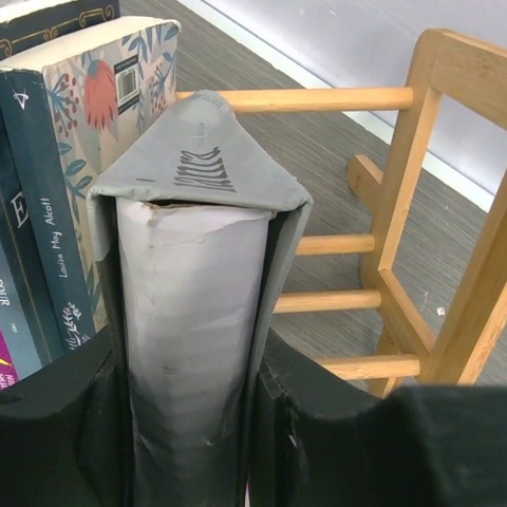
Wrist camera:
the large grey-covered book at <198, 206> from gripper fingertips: 0.080 m
